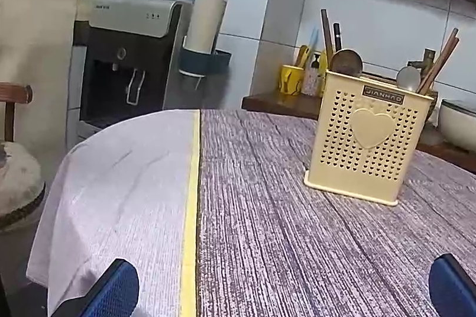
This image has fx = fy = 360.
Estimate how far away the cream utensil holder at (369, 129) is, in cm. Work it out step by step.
True size ≈ 13.2 cm
Edge pixels: (317, 126), (414, 149)
Size in the image = √((414 - 317)² + (149 - 126)²) = 100 px
Depth = focal length · true size / size in the image = 360 · 13.2 / 100 = 47.5 cm
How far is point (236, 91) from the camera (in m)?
1.177
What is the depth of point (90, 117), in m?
1.046
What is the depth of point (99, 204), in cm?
31.6
